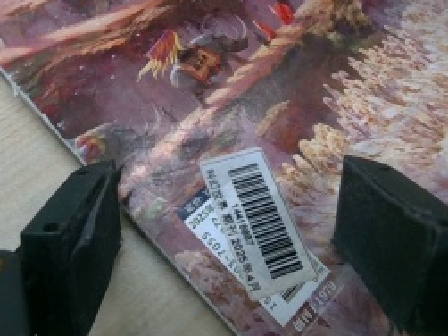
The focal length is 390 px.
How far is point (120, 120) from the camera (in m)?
0.115
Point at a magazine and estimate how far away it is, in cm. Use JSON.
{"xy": [250, 61], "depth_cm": 13.1}
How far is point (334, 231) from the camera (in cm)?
10.5
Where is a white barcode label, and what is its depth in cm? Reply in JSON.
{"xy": [259, 227], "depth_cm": 10.4}
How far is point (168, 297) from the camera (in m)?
0.101
